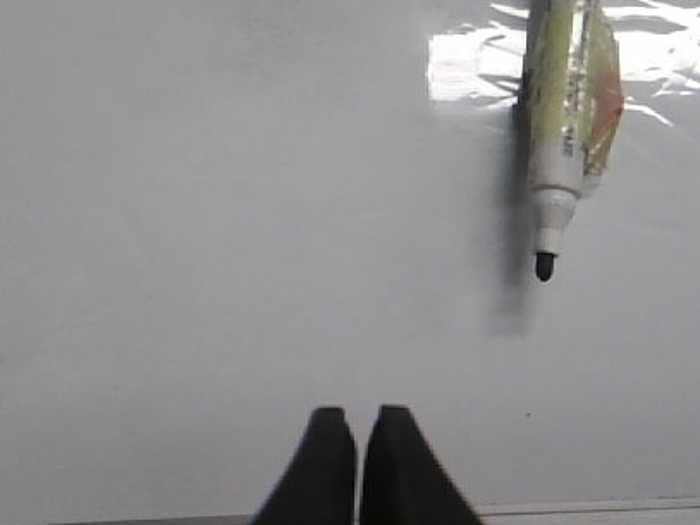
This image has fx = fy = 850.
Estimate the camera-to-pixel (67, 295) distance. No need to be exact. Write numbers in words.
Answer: two hundred fifty-three millimetres
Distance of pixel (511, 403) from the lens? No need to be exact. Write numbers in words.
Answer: two hundred forty-two millimetres
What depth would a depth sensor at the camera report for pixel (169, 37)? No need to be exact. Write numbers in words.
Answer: two hundred seventy-seven millimetres
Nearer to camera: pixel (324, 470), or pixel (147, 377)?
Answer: pixel (324, 470)
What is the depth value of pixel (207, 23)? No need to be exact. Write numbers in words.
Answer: two hundred seventy-eight millimetres
